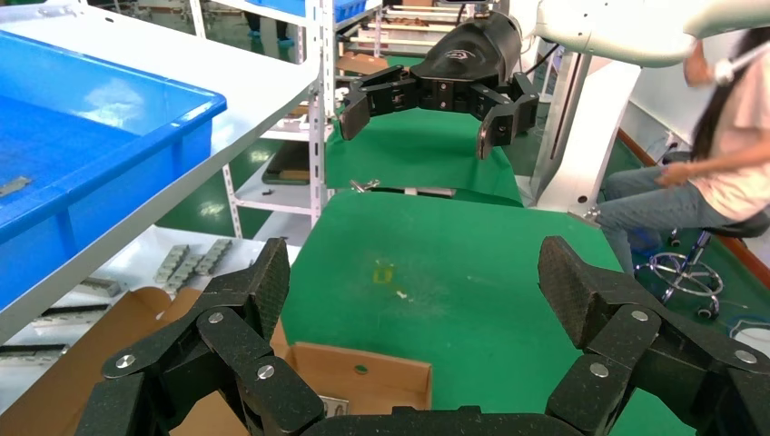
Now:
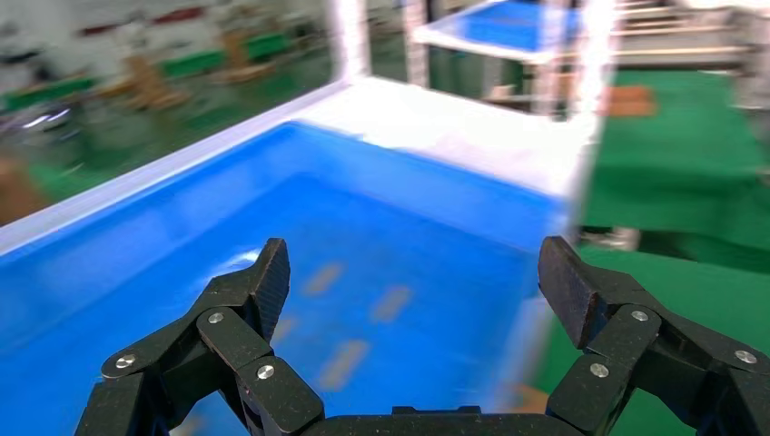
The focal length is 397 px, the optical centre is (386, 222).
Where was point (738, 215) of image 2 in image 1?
[484, 170]
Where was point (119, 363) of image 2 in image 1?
on the gripper
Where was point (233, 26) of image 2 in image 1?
out of view
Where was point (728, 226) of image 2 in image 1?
[478, 179]
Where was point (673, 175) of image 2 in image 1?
[435, 138]
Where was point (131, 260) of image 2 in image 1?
out of view
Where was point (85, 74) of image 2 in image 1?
out of view
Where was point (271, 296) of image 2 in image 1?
on the gripper
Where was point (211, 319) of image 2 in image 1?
on the gripper
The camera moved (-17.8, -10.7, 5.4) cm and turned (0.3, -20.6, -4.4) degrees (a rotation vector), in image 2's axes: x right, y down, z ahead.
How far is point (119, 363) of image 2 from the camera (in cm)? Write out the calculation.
In image 1: it moves with the camera, so can't triangulate
Depth by eye: about 8.9 cm
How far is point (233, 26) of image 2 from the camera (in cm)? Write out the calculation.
In image 1: out of view, so can't triangulate
Depth by eye: about 342.0 cm
